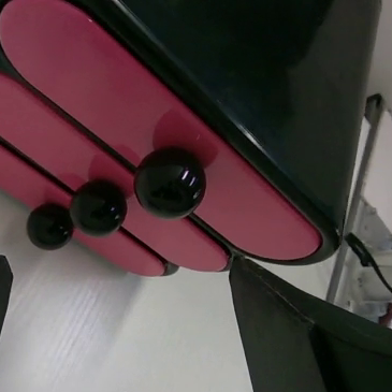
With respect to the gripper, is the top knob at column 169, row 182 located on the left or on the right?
Horizontally, the top knob at column 169, row 182 is offset from the gripper to the right.
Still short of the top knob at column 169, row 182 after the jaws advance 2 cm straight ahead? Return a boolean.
true
